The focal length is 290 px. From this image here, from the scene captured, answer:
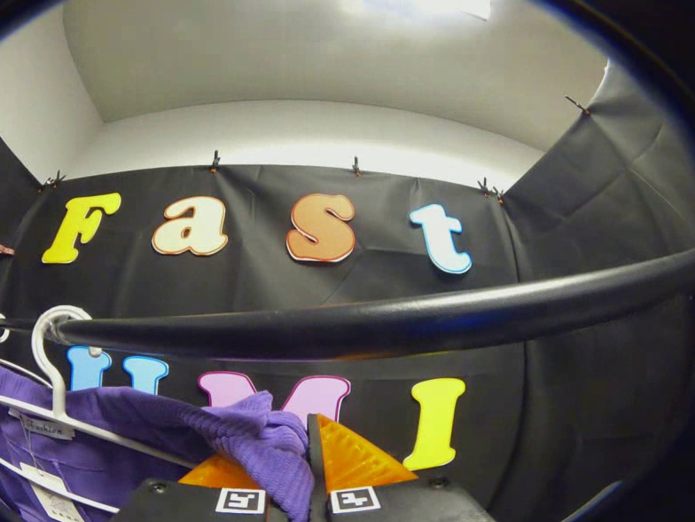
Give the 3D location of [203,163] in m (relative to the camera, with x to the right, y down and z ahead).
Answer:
(-0.518, -0.429, 0.902)

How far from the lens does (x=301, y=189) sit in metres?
0.893

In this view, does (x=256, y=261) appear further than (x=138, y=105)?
No

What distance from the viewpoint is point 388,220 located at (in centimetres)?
90.2

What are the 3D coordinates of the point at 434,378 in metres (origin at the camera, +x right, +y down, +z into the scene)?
(0.256, 0.356, 0.694)

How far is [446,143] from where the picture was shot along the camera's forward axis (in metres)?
1.741

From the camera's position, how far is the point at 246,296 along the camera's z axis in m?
0.672

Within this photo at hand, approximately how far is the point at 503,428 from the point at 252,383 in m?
0.816

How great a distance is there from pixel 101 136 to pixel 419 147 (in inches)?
91.42

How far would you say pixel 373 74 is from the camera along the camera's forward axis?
156.4 cm

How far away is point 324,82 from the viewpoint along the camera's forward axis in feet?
5.286

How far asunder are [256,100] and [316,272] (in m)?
1.770

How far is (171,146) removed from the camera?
1327 mm

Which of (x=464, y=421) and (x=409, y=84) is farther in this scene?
(x=409, y=84)

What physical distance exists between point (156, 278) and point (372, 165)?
2.949 feet

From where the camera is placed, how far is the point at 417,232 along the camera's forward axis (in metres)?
0.908

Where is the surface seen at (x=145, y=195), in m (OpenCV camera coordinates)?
(-0.654, -0.267, 0.741)

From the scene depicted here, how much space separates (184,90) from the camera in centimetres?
145.6

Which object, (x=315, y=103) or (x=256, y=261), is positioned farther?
(x=315, y=103)

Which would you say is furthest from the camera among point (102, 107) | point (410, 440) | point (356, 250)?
point (102, 107)

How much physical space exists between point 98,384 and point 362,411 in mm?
661

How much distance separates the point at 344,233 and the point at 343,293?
212 mm

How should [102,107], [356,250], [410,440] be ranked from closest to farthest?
[410,440] < [356,250] < [102,107]
